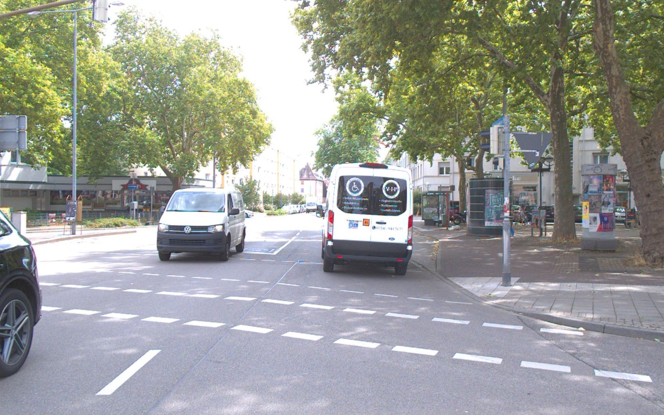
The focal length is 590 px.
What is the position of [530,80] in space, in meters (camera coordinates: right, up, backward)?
(8.22, 5.02, -24.15)

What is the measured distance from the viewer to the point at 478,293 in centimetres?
1123

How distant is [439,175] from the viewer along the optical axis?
7576 cm

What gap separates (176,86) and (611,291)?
166 feet

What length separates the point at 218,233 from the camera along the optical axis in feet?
52.0

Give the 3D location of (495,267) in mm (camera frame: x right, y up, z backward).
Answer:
(4211, -1480, -15052)

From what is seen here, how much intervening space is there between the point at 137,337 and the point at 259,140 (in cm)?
4954

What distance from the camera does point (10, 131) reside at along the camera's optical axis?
2148 centimetres

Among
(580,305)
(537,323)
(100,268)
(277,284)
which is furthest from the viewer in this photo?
(100,268)

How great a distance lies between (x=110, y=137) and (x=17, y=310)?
53784 mm

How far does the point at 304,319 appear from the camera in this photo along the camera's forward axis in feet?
26.1

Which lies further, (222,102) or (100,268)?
(222,102)

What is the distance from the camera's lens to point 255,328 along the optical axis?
23.7ft

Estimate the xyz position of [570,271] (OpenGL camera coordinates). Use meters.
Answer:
(5.68, -1.46, -13.88)

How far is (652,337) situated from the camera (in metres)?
7.49

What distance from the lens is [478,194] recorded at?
2898 cm

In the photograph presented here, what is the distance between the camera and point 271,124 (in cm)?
5749

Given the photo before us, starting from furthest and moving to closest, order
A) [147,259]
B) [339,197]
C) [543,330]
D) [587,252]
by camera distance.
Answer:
1. [587,252]
2. [147,259]
3. [339,197]
4. [543,330]

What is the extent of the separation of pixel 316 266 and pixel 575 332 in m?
8.16

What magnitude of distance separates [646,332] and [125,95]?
4930cm

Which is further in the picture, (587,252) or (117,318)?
(587,252)

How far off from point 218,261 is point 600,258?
431 inches
